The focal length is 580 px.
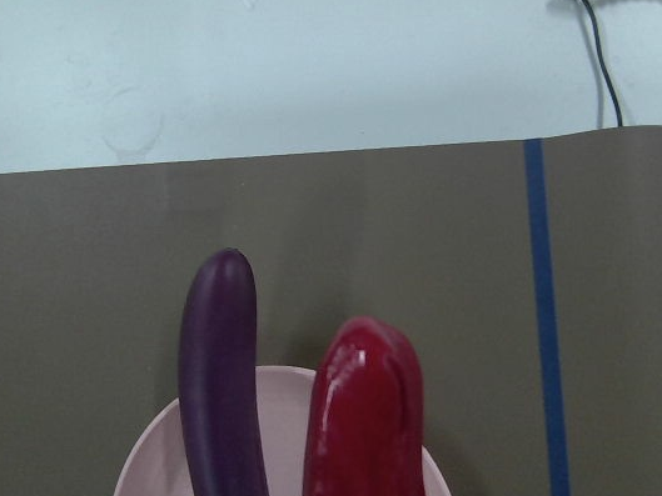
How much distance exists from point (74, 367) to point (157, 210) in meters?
0.118

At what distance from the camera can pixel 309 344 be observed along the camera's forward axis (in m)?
0.356

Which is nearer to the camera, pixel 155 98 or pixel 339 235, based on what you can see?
pixel 339 235

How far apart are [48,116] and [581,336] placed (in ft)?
1.544

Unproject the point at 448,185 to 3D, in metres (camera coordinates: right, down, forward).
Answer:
(0.071, -0.038, 0.353)

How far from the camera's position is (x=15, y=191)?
40.5cm

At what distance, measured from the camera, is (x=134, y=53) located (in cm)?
51.5

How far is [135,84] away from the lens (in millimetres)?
510

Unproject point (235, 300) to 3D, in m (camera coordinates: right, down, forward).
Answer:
(-0.048, 0.026, 0.291)

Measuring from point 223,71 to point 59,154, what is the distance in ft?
0.538

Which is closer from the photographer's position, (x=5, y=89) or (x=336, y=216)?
(x=336, y=216)

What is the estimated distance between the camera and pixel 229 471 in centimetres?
29.4

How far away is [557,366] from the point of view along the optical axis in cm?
32.9

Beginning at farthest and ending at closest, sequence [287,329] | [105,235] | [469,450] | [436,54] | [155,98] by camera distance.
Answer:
[155,98] → [436,54] → [105,235] → [287,329] → [469,450]

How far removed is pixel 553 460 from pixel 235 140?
0.334 metres

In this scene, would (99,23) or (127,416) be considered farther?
(99,23)

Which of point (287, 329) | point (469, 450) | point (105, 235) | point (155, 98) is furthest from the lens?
point (155, 98)

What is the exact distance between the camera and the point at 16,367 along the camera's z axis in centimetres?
38.9

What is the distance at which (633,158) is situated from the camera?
1.099ft

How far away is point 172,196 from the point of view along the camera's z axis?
384 millimetres

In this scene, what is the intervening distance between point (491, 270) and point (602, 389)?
0.089m

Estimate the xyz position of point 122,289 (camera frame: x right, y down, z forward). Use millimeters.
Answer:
(-138, 27, 382)

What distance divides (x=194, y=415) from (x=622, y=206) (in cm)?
26.3
